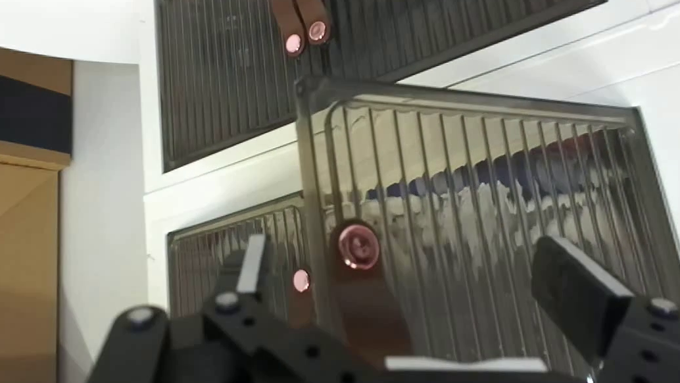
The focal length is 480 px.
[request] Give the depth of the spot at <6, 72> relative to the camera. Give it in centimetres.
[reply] 112.8 centimetres
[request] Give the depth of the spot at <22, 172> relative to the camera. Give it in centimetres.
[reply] 115.6 centimetres
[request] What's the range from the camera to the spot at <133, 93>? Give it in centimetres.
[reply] 110.2 centimetres
